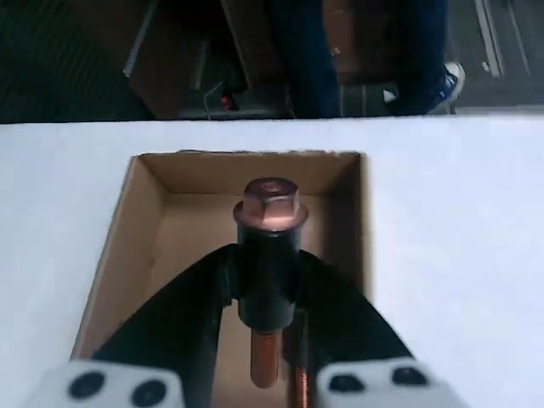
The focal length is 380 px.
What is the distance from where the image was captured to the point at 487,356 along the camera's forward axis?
220 millimetres

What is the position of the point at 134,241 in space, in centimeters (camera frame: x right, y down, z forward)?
(-9.6, 2.4, 25.1)

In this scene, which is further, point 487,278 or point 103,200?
point 103,200

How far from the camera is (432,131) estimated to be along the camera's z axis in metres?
0.30

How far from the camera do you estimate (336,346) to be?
0.283ft

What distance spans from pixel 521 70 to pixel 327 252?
1.17 m

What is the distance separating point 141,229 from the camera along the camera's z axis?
0.26m

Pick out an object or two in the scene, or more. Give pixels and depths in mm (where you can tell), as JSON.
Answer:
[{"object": "copper bolt", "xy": [270, 203]}, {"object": "black sleeve", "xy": [265, 284], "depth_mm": 119}]

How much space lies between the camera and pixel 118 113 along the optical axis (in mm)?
981

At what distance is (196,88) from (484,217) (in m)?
1.18

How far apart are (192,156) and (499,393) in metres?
0.23

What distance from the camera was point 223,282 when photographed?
0.389 feet

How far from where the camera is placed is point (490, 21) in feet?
4.07

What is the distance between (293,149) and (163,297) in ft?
0.74

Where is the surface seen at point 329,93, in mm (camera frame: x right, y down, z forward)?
(123, -280, 973)

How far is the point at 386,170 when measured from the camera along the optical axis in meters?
0.29

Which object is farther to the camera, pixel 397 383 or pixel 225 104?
pixel 225 104

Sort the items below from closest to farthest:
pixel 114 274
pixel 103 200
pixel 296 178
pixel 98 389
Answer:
pixel 98 389
pixel 114 274
pixel 296 178
pixel 103 200
